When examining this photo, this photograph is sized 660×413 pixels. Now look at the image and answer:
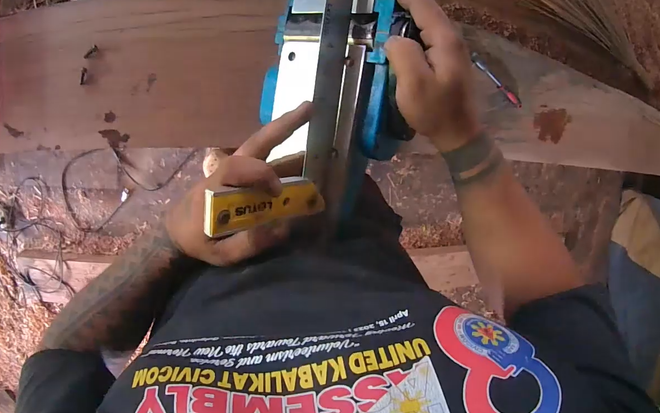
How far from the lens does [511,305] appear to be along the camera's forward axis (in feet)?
1.086

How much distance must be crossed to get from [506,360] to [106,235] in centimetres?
155.3

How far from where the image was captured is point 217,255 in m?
0.292

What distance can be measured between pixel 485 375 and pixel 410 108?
0.210 m

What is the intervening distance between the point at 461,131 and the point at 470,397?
0.702ft

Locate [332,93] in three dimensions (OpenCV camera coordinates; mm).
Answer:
(3, -105, 310)

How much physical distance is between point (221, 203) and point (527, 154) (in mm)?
596

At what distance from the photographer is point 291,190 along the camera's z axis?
30.1 cm

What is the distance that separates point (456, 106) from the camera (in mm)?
266

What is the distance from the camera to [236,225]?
0.261m

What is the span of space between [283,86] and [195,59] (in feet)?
0.484

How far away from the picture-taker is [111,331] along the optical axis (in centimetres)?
29.0

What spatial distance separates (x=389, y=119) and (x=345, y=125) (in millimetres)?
47

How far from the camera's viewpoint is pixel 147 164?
4.105 feet

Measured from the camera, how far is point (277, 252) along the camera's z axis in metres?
0.300

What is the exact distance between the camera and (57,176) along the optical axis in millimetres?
1153

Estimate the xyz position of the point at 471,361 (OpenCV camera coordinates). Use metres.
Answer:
(0.088, 0.097, 0.185)

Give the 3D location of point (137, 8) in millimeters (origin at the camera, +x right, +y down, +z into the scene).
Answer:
(-259, -264, 350)
